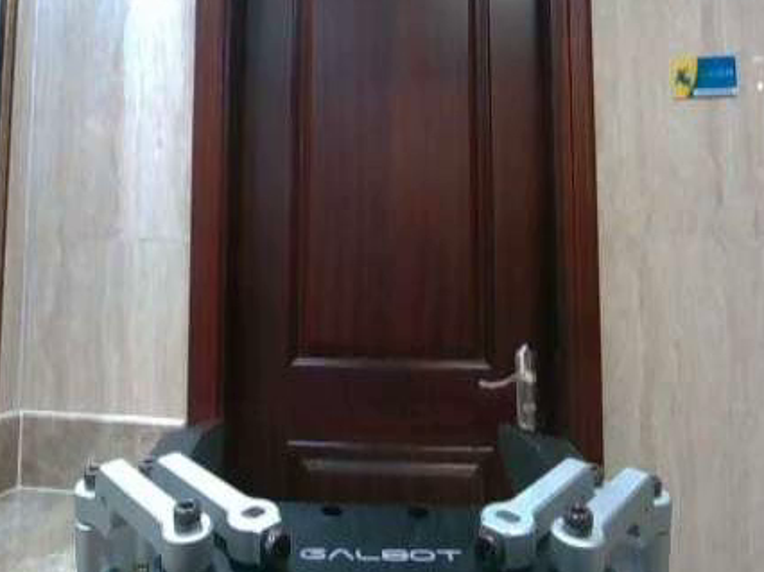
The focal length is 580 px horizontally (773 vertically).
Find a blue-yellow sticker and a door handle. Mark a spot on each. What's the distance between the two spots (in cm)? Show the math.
Blue-yellow sticker: at (696, 76), depth ≈ 114.3 cm
Door handle: at (522, 377), depth ≈ 119.9 cm
Difference in the image plane ≈ 55.8 cm
Depth difference = 119.9 - 114.3 = 5.6 cm
Distance = √(difference in the image plane² + depth difference²) = √(55.8² + 5.6²) = 56.1 cm
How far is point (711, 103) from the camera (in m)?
1.136
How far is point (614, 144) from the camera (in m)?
1.147
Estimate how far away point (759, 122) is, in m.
1.123
